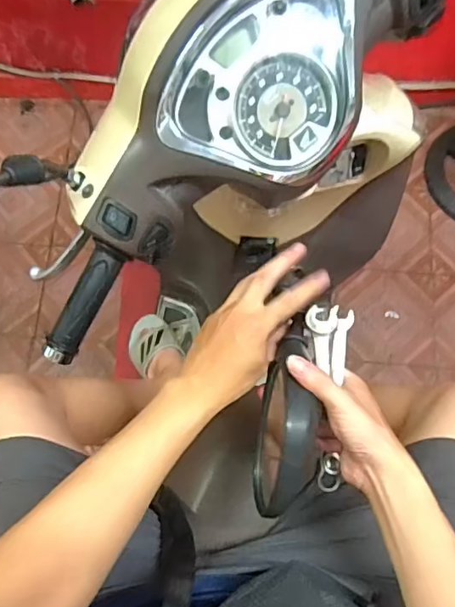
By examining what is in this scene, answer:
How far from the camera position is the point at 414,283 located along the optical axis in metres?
1.670

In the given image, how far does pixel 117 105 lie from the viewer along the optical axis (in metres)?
0.523

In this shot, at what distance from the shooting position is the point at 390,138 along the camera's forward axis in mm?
677

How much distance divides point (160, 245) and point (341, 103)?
0.212m

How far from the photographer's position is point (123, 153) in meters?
0.493

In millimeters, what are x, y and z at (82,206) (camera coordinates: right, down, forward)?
(-135, -89, 502)

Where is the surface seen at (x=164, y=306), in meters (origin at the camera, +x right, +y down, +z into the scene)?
(-0.144, 0.009, 1.213)

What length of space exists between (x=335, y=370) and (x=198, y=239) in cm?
68.4

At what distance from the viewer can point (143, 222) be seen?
1.681 ft

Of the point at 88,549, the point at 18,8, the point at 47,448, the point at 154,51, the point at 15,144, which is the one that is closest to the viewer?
the point at 88,549

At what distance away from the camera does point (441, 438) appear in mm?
601

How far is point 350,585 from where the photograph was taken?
465mm

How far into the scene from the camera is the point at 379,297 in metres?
1.661

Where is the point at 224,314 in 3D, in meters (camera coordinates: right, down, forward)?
(-0.003, 0.011, 0.502)

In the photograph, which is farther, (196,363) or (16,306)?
(16,306)

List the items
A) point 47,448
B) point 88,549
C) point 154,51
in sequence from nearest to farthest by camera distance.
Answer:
point 88,549
point 154,51
point 47,448

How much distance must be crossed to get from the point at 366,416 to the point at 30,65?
1723 mm

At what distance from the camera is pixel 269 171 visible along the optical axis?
503 millimetres

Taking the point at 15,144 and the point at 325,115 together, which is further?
the point at 15,144

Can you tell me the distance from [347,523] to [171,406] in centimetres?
22.7

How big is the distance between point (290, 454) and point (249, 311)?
133 millimetres

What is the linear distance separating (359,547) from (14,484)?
0.403 metres

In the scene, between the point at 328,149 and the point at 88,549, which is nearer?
the point at 88,549
